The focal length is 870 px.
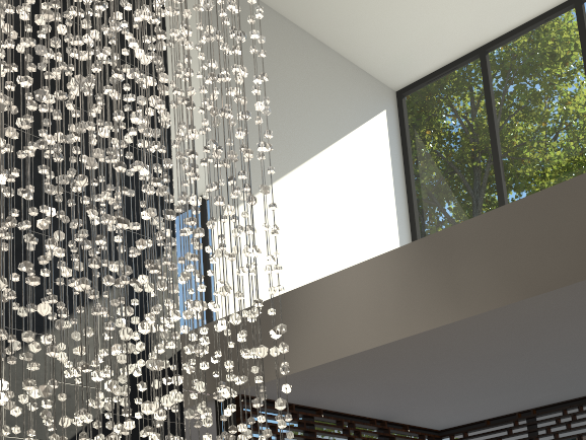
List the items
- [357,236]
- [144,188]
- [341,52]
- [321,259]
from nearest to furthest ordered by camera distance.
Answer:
1. [144,188]
2. [321,259]
3. [357,236]
4. [341,52]

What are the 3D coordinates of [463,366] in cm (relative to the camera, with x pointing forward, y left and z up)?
(510, -101, -85)

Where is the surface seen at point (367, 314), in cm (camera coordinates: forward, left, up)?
(474, -40, -50)

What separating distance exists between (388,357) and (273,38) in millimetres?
3139

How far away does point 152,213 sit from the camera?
346 cm

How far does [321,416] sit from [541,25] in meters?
3.71

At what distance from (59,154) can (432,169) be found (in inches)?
183

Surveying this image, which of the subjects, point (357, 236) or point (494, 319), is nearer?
point (494, 319)

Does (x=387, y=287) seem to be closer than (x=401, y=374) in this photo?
Yes

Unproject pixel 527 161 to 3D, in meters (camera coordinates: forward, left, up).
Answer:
(7.09, -1.86, 0.46)

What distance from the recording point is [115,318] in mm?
3691

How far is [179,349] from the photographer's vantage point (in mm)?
5273

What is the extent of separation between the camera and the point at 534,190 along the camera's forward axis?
6.97m

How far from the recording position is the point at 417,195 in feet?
25.6

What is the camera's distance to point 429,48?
773 centimetres

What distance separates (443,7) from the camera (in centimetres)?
728

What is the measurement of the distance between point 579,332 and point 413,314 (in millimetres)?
936

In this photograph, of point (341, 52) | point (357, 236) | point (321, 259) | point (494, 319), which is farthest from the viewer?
point (341, 52)

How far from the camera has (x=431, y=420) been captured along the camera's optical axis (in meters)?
6.44

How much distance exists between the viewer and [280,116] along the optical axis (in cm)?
683

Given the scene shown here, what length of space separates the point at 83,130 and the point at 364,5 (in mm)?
4302

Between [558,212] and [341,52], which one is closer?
[558,212]

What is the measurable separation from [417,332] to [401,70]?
156 inches
